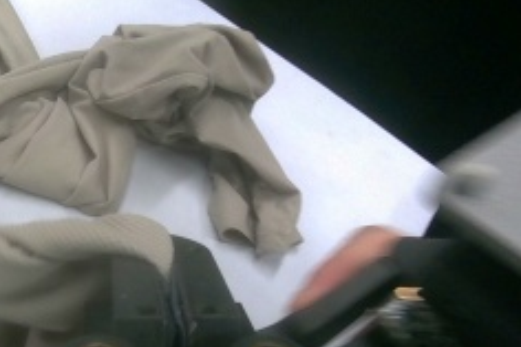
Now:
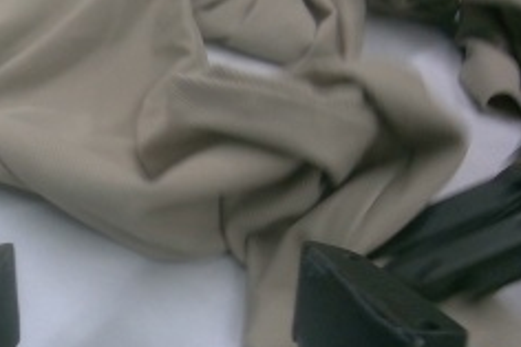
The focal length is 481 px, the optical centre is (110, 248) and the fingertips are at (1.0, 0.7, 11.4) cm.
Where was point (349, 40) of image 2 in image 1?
[112, 180]
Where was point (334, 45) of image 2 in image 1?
[97, 185]
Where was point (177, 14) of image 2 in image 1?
out of view
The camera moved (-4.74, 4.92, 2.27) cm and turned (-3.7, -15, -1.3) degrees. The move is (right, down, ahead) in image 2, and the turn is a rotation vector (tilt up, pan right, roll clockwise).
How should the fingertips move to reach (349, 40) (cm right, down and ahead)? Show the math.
In image 1: (112, 180)
Lens distortion: small
Corrected for the turn = (112, 180) rotated by (3.7, 15, 1.3) degrees = (244, 146)
Parallax in y = 146 - 40 = 106 px
Pixels from centre = 146 - 248 = -102 px
Depth = (focal length * move down - pixels from centre * move ahead) / parallax = (481 * 4.92 - (-102) * 2.27) / 106 = (2366.52 - (-231.54)) / 106 = 2598.06 / 106 = 24.5 cm
Right of the camera: about 12.3 cm
Down from the camera: about -10.7 cm
From the fingertips = (right, down, depth) - fingertips = (12.3, -10.7, 24.5) - (1.0, 0.7, 11.4) = (11.3, -11.4, 13.1) cm
Between the fingers? no
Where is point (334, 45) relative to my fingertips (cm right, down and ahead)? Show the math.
In image 1: (97, 185)
Lens distortion: small
Corrected for the turn = (97, 185) rotated by (3.7, 15, 1.3) degrees = (228, 152)
Parallax in y = 152 - 45 = 107 px
Pixels from centre = 152 - 248 = -96 px
Depth = (focal length * move down - pixels from centre * move ahead) / parallax = (481 * 4.92 - (-96) * 2.27) / 107 = (2366.52 - (-217.92)) / 107 = 2584.44 / 107 = 24.2 cm
Right of the camera: about 11.4 cm
Down from the camera: about -10.3 cm
From the fingertips = (right, down, depth) - fingertips = (11.4, -10.3, 24.2) - (1.0, 0.7, 11.4) = (10.4, -11.0, 12.8) cm
Between the fingers? no
